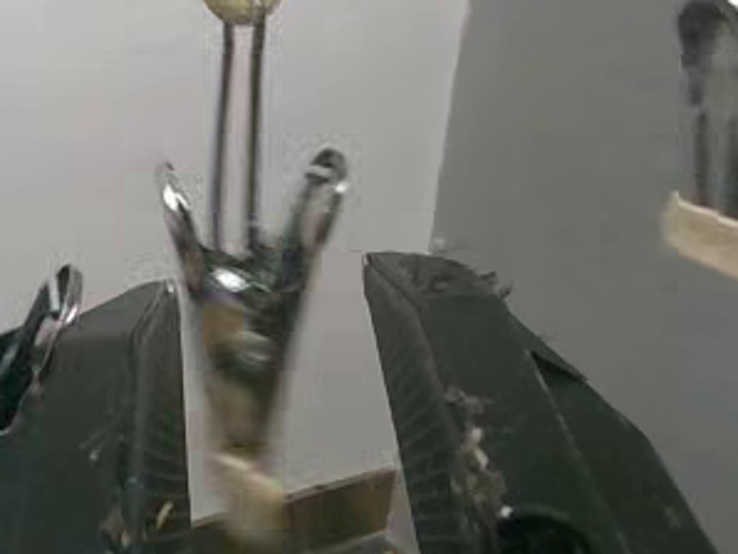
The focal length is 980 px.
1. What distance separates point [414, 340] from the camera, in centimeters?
I'd say 8.4 cm.
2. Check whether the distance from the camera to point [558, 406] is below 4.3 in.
yes
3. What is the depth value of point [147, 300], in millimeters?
Point [147, 300] sits about 94 mm away.
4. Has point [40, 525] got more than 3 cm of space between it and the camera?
yes
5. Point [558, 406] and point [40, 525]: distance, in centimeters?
It comes to 3.9 cm.
